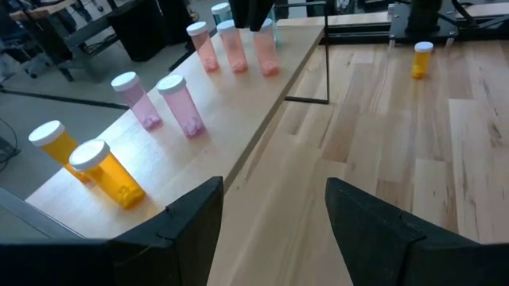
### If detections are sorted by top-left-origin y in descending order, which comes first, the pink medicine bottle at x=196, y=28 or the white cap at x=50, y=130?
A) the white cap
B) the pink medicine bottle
A

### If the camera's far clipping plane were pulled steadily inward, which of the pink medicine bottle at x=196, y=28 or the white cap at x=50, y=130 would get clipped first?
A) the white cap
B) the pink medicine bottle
B

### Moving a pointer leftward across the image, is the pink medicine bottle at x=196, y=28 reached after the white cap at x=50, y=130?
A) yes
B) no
B

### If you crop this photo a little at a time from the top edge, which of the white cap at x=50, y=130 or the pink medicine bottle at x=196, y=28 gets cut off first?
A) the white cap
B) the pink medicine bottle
B

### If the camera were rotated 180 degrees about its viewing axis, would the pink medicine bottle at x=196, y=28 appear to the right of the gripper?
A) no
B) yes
B

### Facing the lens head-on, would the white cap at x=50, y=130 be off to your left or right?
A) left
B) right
B

